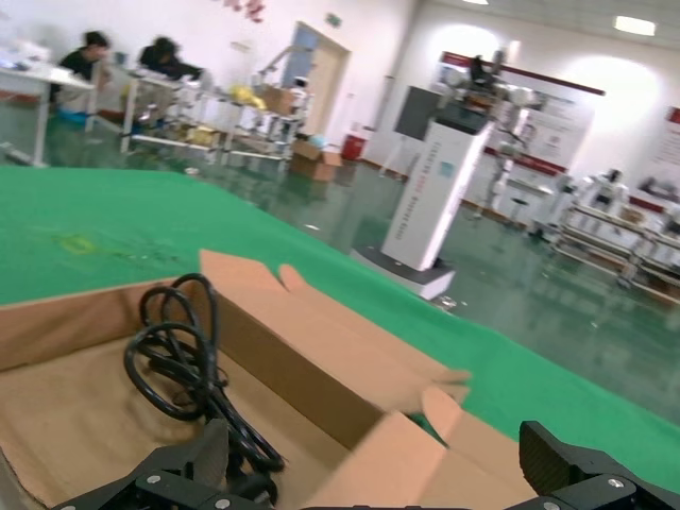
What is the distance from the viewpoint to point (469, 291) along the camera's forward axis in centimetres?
338.1

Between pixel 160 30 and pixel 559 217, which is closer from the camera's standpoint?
pixel 160 30

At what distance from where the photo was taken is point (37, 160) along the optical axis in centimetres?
299.5

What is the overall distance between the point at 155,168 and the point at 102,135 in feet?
3.165

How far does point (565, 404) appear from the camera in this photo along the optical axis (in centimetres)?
54.5

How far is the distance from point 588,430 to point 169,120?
5031mm

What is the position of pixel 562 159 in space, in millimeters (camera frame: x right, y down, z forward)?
(3128, -1386, 5868)

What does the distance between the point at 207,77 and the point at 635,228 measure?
551.7 centimetres

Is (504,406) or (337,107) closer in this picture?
(504,406)

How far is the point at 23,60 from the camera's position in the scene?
248.2cm

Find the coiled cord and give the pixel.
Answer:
[175,367]

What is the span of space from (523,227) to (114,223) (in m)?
6.272

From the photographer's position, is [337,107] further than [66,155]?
Yes

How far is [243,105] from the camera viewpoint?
4554mm

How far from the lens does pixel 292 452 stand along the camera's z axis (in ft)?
1.083

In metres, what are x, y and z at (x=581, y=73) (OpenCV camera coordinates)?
(3.292, -2.526, 5.662)

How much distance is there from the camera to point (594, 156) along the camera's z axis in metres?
5.729

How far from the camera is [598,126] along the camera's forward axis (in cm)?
567.2
